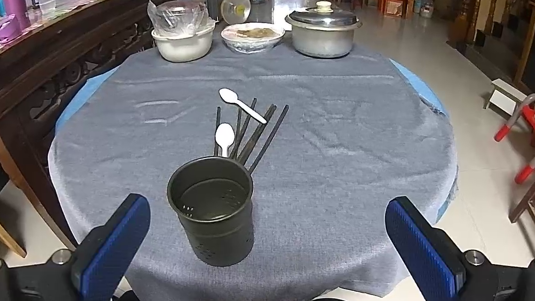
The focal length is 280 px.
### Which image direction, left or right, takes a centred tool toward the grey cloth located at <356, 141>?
right

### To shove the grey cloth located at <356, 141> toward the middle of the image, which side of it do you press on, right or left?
right

